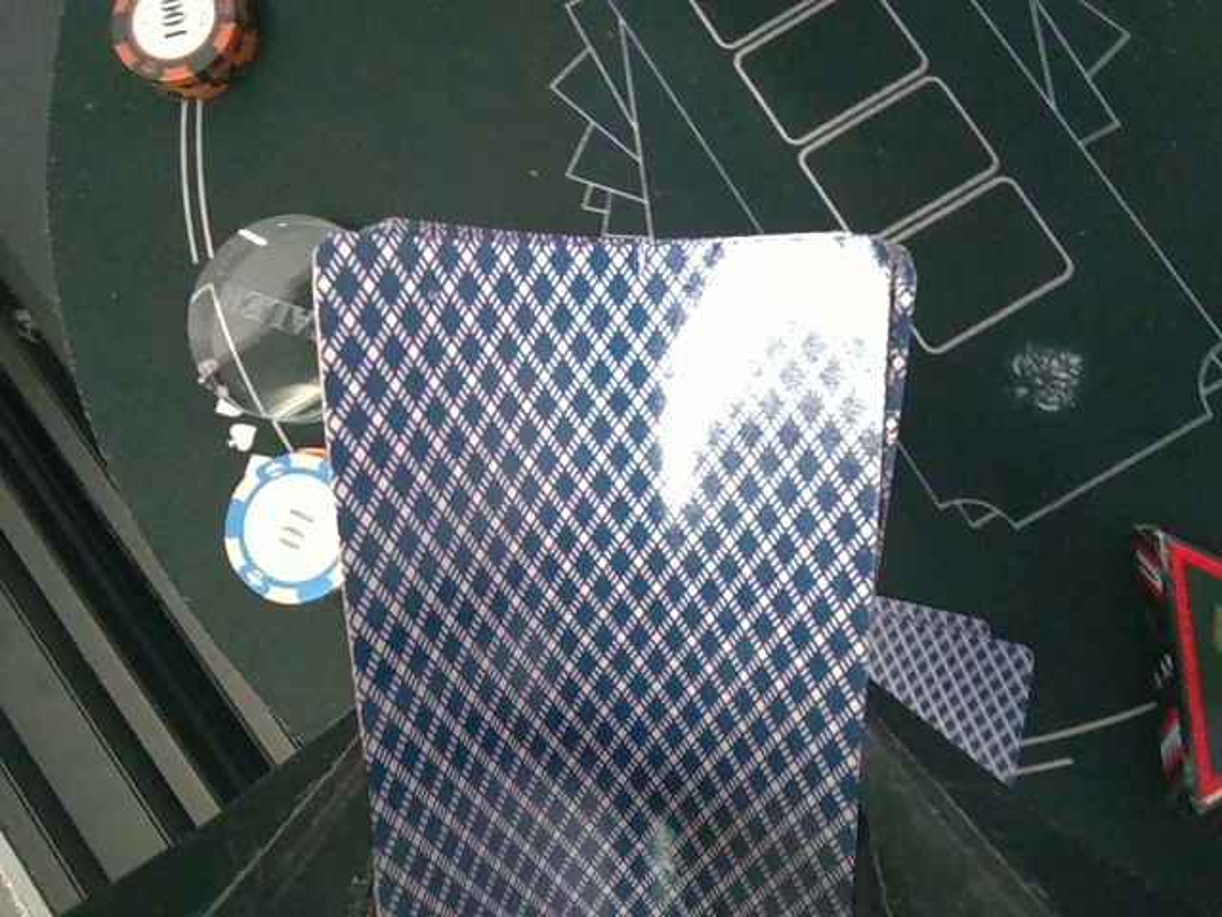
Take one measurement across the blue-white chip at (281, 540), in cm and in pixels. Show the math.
Real size ≈ 4.0 cm
Opposite edges: (273, 456), (288, 604)
Size in pixels = √((288 - 273)² + (604 - 456)²) = 149 px
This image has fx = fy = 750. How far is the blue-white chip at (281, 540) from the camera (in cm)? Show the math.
Depth = focal length × real size / size in pixels = 750 × 4.0 / 149 = 20.1 cm
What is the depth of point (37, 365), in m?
0.253
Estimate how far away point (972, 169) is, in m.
0.205
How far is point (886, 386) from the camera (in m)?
0.075
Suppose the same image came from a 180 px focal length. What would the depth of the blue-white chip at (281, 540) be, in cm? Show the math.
Depth = focal length × real size / size in pixels = 180 × 4.0 / 149 = 4.8 cm
